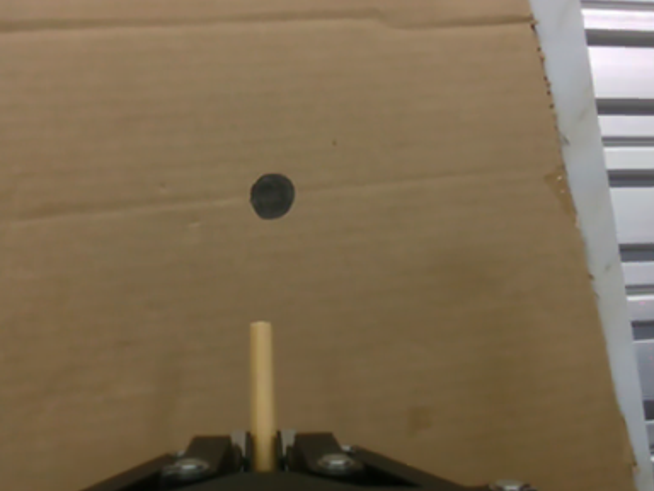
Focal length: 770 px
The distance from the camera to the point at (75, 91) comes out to 34 cm.
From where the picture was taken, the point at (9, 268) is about 32 cm away.
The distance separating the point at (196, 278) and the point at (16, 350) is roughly 8 cm.
